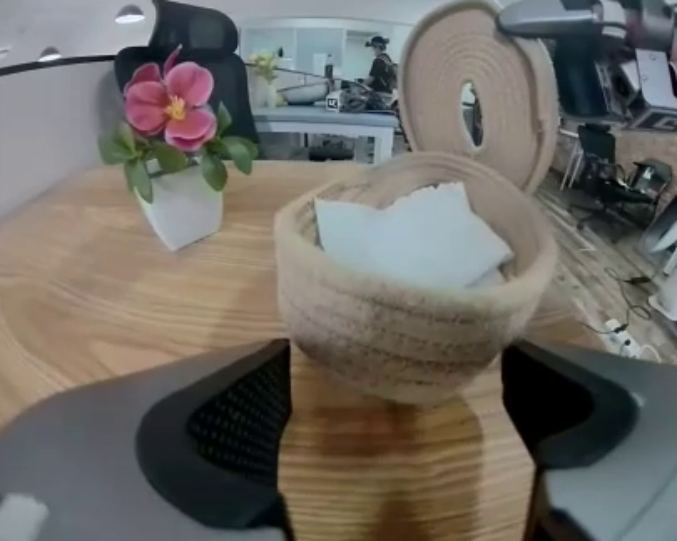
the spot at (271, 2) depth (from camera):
3.15 meters
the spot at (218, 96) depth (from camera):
0.73 meters
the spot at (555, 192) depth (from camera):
2.27 meters
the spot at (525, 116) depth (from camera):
0.15 meters
